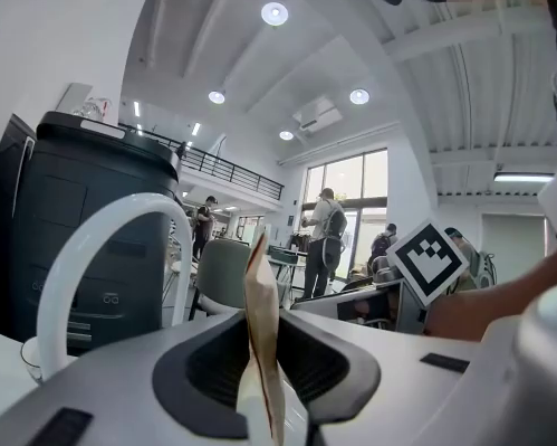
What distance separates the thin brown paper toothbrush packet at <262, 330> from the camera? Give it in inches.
3.5 in
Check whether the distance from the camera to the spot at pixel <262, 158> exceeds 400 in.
no
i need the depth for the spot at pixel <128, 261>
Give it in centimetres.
37.2 cm
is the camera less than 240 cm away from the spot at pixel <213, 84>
no
